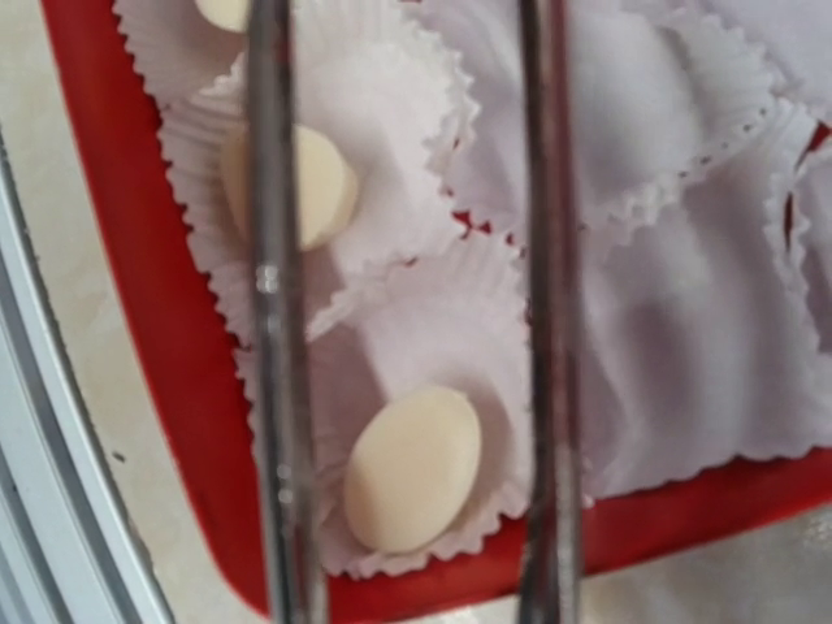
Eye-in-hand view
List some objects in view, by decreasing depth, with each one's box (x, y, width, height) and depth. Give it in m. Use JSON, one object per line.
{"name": "white paper baking cup", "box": [113, 0, 131, 108], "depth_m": 0.153}
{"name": "white paper baking cup", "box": [309, 233, 223, 344], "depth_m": 0.152}
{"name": "white paper baking cup", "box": [160, 0, 312, 344], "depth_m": 0.149}
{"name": "white paper baking cup", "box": [234, 348, 27, 119], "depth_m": 0.149}
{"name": "cream oval candy", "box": [220, 125, 138, 126], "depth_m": 0.146}
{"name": "cream oval candy", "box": [343, 386, 139, 168], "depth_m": 0.144}
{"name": "white paper baking cup", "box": [410, 0, 118, 234], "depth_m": 0.137}
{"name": "red tray", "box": [42, 0, 790, 623], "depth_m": 0.130}
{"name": "white paper baking cup", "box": [584, 101, 248, 397], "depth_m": 0.124}
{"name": "white paper baking cup", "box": [767, 139, 65, 265], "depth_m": 0.122}
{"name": "white paper baking cup", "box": [573, 10, 202, 219], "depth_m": 0.120}

